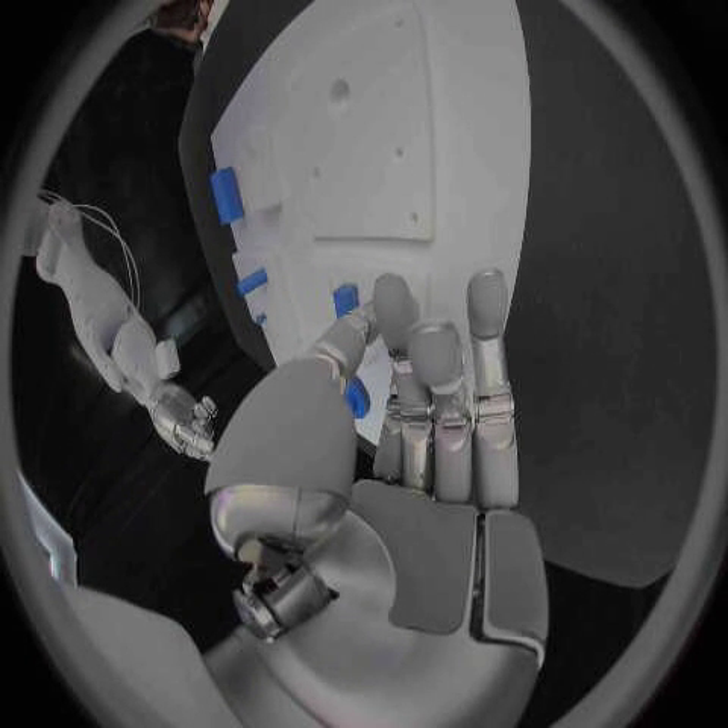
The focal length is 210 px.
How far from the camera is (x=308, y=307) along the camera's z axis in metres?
0.221

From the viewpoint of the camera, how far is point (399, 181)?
99 mm

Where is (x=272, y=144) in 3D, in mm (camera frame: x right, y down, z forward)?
(-86, -158, 132)

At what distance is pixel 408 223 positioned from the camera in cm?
10.9

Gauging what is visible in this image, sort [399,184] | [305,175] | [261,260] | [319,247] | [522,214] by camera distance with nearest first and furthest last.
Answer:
[522,214] < [399,184] < [305,175] < [319,247] < [261,260]

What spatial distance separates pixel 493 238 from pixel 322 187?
0.119 metres

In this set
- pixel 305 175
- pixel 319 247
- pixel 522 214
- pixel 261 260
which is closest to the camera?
pixel 522 214

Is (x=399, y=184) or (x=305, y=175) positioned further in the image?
(x=305, y=175)

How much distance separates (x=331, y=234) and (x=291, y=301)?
11.6 centimetres

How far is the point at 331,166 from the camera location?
4.57 inches

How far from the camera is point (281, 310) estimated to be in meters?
0.247

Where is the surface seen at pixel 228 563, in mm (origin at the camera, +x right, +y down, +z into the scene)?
(-462, 528, 458)

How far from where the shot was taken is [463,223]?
0.316ft

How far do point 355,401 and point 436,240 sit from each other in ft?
0.535

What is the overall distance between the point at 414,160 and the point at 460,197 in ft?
0.097

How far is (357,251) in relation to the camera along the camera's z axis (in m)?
0.146

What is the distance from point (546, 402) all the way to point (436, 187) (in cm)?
13.2

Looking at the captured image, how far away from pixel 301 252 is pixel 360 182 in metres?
0.096

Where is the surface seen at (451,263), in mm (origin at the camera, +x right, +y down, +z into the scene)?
(49, -48, 111)

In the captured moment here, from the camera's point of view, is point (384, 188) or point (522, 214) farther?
point (384, 188)

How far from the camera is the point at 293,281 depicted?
0.711 feet

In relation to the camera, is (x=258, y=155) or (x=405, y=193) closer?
(x=405, y=193)

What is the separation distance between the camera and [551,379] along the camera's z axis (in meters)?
0.101
